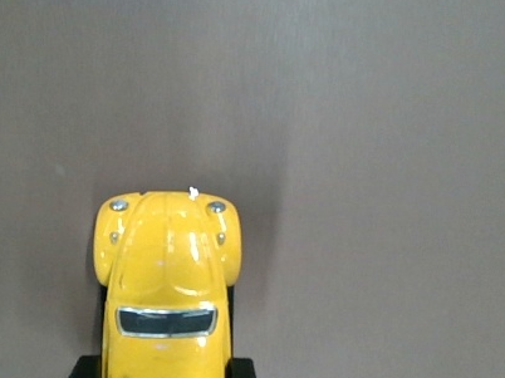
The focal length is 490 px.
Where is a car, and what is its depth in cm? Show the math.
Pixel: (166, 333)
Edge pixels: (103, 347), (230, 347)
Size in the image = 230 − 103 = 127 px
Real size ≈ 3.7 cm
Depth = focal length × real size / size in the image = 490 × 3.7 / 127 = 14.3 cm
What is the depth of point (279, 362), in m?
0.18
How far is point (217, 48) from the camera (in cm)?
16.8
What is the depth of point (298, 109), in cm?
17.1
